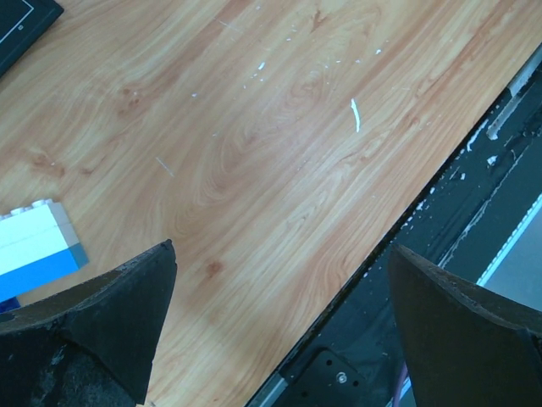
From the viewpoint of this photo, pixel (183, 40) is 33.6 cm away.
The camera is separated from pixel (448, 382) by 9.2 cm.
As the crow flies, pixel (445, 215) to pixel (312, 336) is 19.8 cm.
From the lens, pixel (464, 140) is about 40.8 cm away.
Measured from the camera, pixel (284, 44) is 35.6 cm away.
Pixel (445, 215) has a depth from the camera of 40.3 cm.
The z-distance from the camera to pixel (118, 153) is 32.8 cm.
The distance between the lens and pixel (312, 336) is 37.7 cm.
